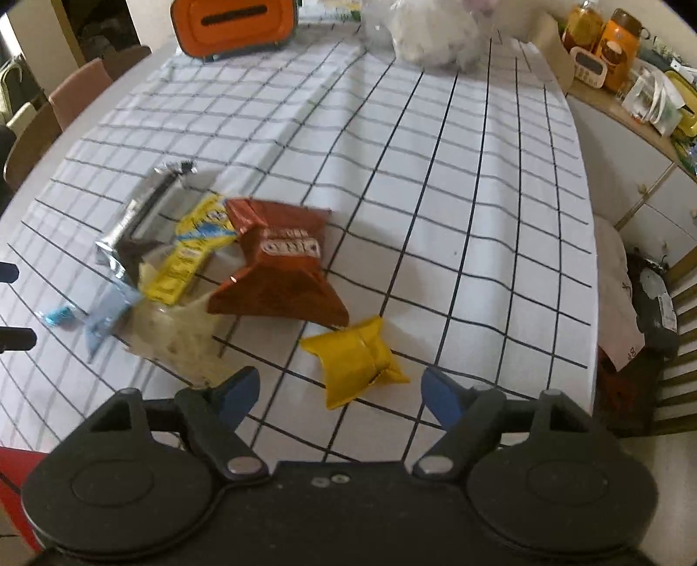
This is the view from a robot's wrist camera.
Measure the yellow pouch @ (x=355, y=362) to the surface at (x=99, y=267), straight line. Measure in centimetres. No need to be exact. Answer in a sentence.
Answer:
They're about 25 cm apart.
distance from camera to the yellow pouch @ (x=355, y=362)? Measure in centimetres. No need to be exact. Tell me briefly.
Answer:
About 19 cm from the camera.
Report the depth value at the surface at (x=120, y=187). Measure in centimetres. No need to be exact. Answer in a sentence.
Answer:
It's about 28 cm away.
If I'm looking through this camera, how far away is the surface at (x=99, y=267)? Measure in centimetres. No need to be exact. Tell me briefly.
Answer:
Roughly 24 cm.
